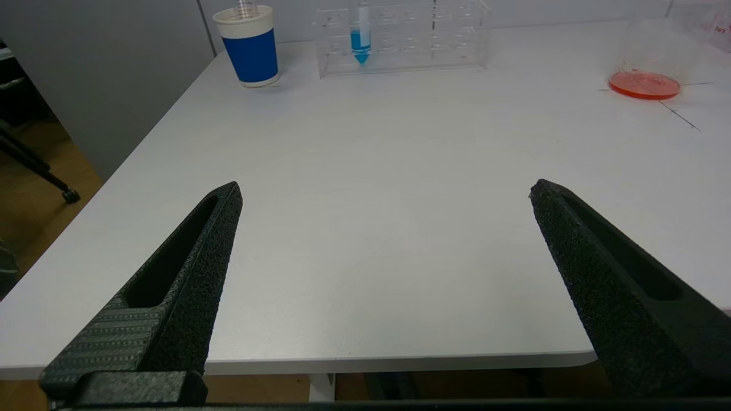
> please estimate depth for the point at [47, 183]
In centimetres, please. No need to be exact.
About 175 cm.
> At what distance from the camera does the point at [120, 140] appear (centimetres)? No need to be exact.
About 91 cm.
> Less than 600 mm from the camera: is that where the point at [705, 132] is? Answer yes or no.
Yes.
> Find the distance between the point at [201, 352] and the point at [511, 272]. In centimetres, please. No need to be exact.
About 22 cm.
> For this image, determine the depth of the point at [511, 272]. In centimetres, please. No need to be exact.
About 25 cm.
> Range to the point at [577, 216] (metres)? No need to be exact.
About 0.10 m.
